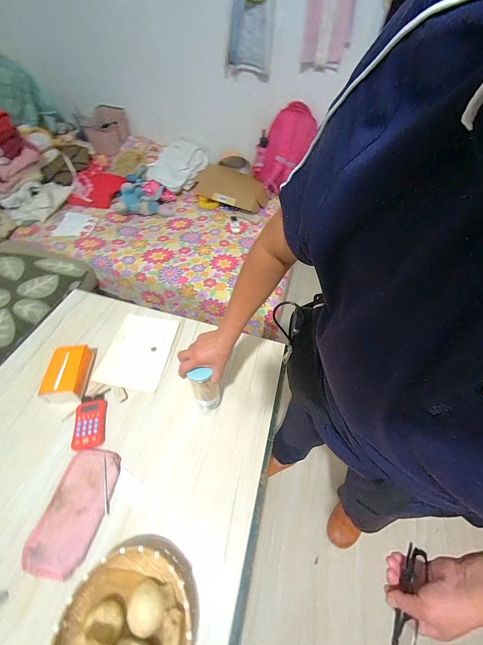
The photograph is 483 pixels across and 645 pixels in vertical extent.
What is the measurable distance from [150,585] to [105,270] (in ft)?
4.101

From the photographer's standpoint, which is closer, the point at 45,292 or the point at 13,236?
the point at 45,292

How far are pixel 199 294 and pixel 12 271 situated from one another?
88.5 cm

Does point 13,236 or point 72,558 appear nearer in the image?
point 72,558

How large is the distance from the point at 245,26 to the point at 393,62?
1.599 metres

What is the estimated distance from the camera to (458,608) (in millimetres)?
290

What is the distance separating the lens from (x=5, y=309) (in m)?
1.021

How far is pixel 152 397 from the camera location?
700 millimetres

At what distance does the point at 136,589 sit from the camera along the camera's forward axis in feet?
1.545

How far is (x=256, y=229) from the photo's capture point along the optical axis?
1.474 metres

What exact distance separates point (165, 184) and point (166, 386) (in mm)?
1399

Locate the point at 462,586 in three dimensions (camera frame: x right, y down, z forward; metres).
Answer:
(0.263, 0.314, 0.296)

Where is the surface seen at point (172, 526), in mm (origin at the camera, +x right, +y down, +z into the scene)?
(-150, 446, 543)

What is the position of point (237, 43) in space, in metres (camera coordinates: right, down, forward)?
(-0.018, -1.333, 1.190)

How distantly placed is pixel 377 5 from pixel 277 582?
240.4 centimetres

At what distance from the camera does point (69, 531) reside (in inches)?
20.38

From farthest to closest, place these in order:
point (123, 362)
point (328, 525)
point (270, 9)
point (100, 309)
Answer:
1. point (270, 9)
2. point (328, 525)
3. point (100, 309)
4. point (123, 362)

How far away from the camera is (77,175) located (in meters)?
1.554

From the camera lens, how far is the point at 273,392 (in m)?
0.739

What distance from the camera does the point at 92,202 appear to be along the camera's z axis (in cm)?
154.9

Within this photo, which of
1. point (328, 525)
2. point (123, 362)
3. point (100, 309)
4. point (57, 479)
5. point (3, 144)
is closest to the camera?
point (57, 479)

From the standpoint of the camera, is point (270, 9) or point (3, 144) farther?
point (3, 144)

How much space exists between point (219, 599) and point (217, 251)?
4.133ft
